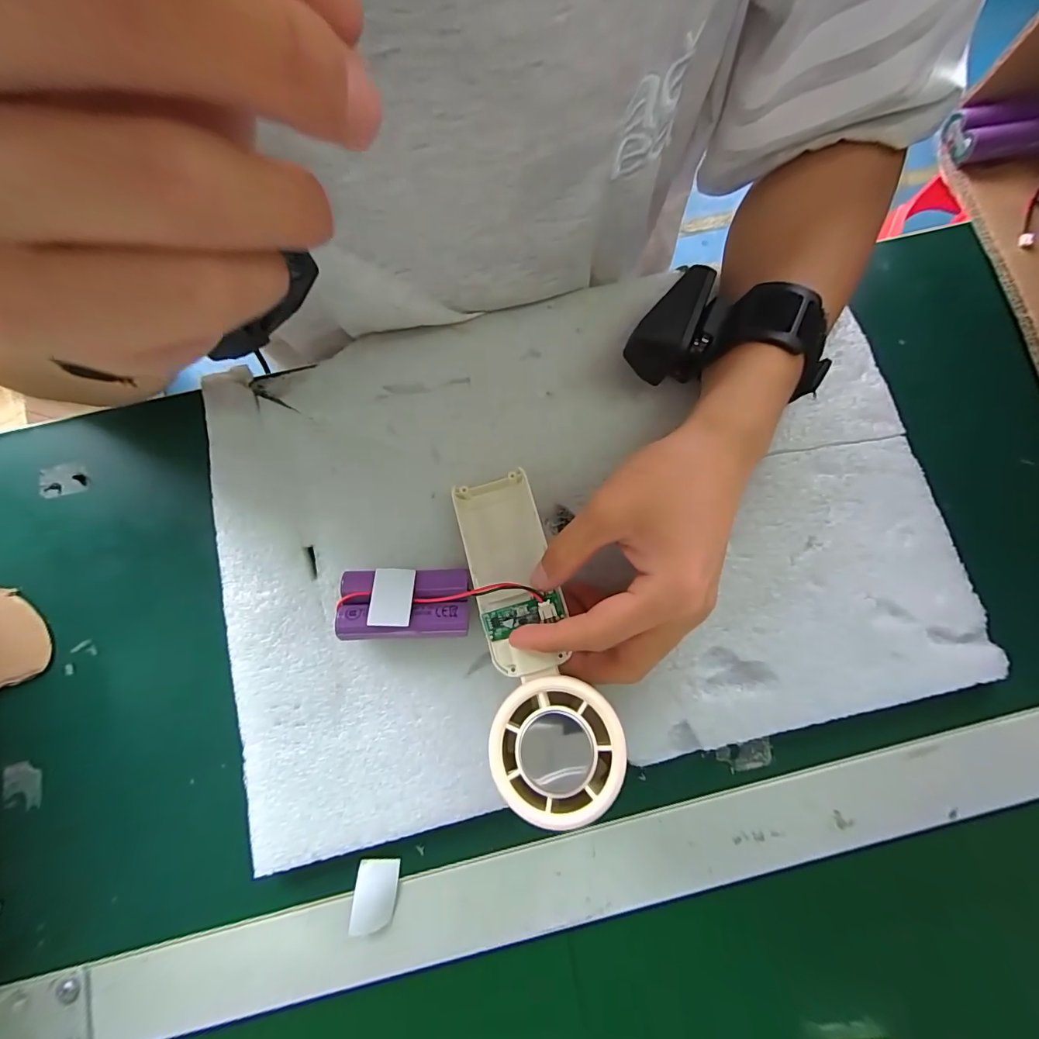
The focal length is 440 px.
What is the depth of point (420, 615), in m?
0.220
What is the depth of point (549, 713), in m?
0.203
